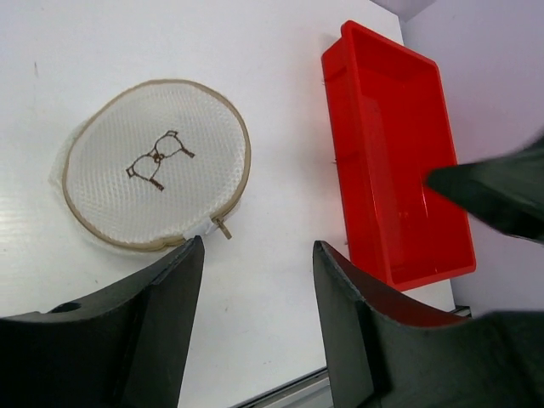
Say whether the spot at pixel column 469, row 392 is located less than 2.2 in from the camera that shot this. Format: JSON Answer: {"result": true}
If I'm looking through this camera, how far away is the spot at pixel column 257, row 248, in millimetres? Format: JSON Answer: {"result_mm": 446}
